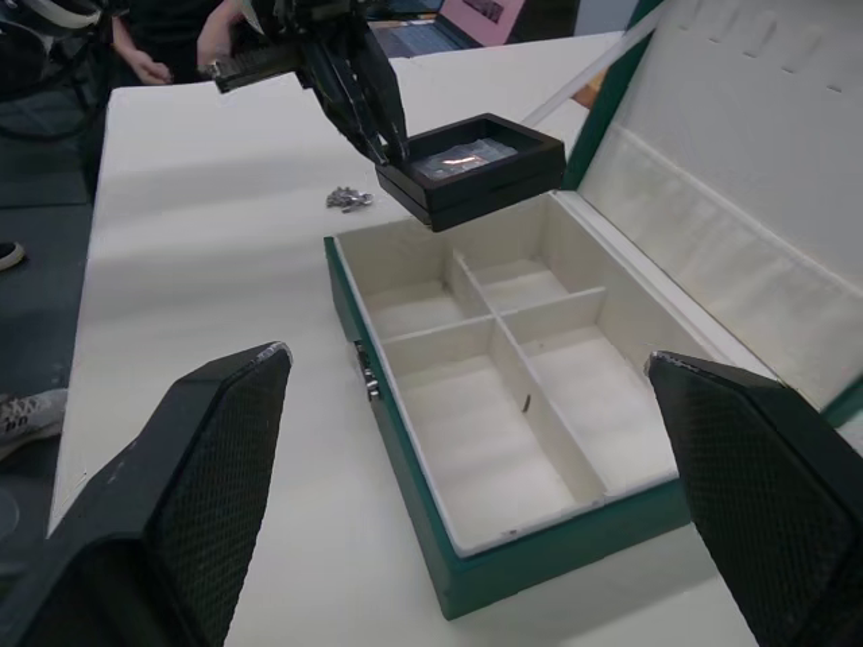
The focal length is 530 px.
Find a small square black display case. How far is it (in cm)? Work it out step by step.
Position in the image: (472, 194)
Edges: (393, 196), (552, 137)
Span in pixels = sqrt((552 - 393)**2 + (196 - 137)**2) = 170 px
Physical span ~ 8.6 cm
Depth = focal length * physical span / span in pixels = 530 * 8.6 / 170 = 26.8 cm
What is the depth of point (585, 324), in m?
0.343
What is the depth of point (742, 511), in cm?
7.4
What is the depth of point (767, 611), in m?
0.069
